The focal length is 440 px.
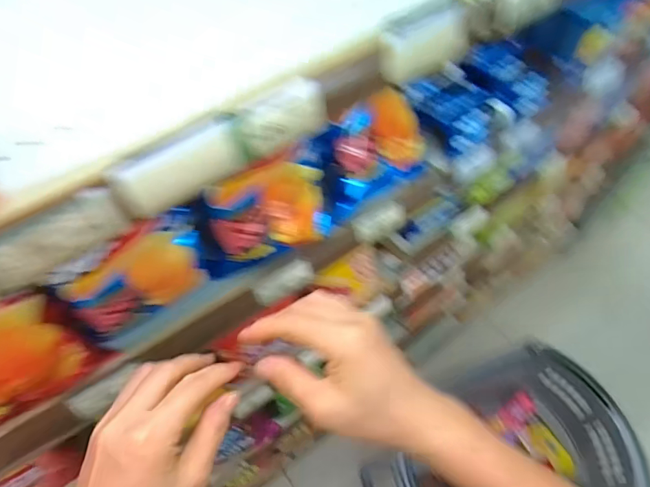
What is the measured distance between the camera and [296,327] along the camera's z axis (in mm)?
283

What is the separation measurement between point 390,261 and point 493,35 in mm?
503

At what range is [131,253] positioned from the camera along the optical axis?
0.353m

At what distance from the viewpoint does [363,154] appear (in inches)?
17.83

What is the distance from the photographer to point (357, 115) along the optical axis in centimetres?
44.9

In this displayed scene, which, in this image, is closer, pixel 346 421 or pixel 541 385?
pixel 346 421

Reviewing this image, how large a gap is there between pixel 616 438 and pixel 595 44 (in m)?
0.815

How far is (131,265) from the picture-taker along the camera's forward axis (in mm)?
359

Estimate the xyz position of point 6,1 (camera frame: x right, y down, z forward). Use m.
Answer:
(-0.264, -0.201, 0.367)

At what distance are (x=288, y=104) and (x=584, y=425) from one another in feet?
3.661

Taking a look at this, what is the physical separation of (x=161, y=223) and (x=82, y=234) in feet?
0.310

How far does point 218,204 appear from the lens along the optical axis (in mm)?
372

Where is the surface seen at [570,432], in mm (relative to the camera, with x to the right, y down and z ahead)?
(600, 462, 1085)

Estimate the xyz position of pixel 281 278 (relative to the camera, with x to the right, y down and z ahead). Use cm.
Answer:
(-4.5, 3.6, 45.8)

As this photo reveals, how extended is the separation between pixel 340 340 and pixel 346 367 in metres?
0.017

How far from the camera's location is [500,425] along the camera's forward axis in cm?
120.5

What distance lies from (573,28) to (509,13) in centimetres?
25.7

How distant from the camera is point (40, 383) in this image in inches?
14.11

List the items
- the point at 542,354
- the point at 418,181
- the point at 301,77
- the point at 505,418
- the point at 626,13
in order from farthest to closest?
the point at 505,418 → the point at 542,354 → the point at 626,13 → the point at 418,181 → the point at 301,77

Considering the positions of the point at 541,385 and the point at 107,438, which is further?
the point at 541,385

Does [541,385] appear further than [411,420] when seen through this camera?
Yes

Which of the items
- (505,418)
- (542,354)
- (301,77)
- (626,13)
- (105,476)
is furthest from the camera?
(505,418)

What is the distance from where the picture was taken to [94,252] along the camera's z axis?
325 mm
